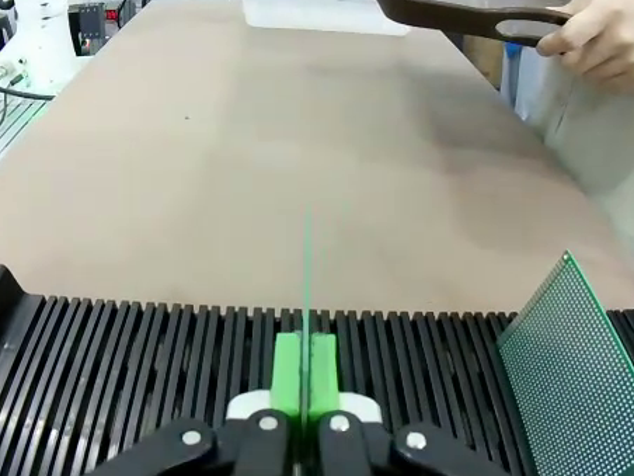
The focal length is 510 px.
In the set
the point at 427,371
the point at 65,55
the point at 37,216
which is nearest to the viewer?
the point at 427,371

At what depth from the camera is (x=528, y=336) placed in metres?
0.253

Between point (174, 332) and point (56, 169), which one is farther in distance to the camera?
point (56, 169)

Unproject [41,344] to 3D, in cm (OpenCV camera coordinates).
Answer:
(-15.4, 6.1, 24.8)

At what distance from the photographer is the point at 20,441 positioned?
20.1 centimetres

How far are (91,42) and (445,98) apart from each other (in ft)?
5.808

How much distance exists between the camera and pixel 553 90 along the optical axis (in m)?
0.563

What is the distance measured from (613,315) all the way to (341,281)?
0.636 feet

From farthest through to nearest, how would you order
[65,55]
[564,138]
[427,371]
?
[65,55], [564,138], [427,371]

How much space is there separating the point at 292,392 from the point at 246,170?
341 mm

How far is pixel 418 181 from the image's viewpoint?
1.492 ft

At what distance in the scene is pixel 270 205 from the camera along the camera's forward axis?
406 millimetres

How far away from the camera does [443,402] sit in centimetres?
25.0

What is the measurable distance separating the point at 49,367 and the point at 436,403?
0.207m

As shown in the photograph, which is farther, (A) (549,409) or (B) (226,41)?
(B) (226,41)

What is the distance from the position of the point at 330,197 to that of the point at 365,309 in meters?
0.129

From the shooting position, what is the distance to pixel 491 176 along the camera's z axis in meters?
0.474

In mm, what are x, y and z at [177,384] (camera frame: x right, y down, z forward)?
(-72, 76, 246)

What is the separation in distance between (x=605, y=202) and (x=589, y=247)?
6.28 inches

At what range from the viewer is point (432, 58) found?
2.493 feet

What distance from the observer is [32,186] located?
0.407m

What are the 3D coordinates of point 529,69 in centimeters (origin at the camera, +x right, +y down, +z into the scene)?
(99.1, -77.4, 210.1)

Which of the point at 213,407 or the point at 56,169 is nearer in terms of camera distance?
the point at 213,407
